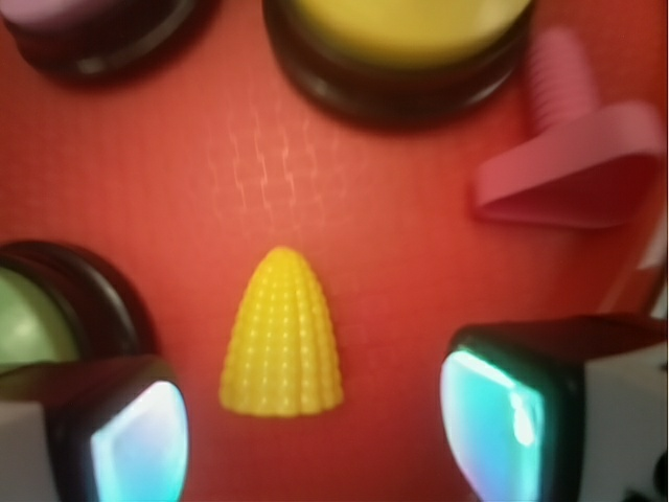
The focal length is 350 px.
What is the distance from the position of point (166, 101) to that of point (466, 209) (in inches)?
4.19

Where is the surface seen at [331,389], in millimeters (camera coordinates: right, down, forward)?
(3, 32, 82)

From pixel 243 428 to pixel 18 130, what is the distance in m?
0.137

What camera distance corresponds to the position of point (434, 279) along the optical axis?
10.6 centimetres

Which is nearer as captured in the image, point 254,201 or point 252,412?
point 252,412

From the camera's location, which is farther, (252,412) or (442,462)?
(442,462)

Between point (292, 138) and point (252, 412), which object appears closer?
point (252, 412)

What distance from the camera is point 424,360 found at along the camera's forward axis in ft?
0.342

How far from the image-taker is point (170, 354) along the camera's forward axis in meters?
0.109

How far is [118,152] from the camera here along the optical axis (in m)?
0.116

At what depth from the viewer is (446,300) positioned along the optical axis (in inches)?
4.14

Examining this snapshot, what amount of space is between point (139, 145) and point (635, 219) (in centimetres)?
15.8

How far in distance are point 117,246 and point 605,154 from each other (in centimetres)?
13.8

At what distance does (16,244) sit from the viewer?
0.101m

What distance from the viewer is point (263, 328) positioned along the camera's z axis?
84mm

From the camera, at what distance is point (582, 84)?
0.298ft

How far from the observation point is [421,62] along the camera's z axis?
0.084m

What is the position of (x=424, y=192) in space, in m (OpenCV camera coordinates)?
(0.034, -0.020, 0.108)

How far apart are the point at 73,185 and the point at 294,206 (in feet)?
0.259

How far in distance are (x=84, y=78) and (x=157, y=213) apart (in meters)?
0.061

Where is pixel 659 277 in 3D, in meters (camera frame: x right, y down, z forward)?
(0.099, 0.006, 0.090)
